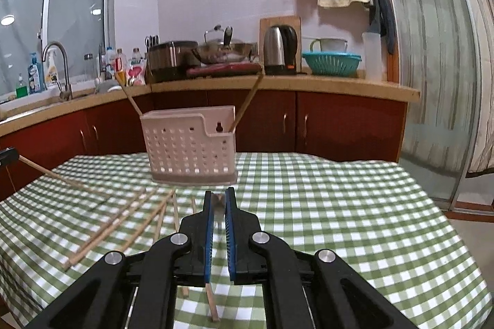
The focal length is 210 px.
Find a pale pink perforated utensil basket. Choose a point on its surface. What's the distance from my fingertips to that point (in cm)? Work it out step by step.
Where the fingertips would meet: pixel (220, 203), depth ≈ 12.9 cm
Pale pink perforated utensil basket: pixel (188, 146), depth ≈ 40.3 cm
Ahead = object depth - fingertip depth = 40.3 - 12.9 = 27.4 cm
Right of the fingertips ≈ -5.8 cm
Down from the fingertips ≈ -3.3 cm
Total distance = sqrt(ahead^2 + right^2 + down^2) = sqrt(27.4^2 + (-5.8)^2 + (-3.3)^2) = 28.2 cm
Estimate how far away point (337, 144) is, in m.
0.616
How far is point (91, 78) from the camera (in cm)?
132.8
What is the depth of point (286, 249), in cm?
6.8
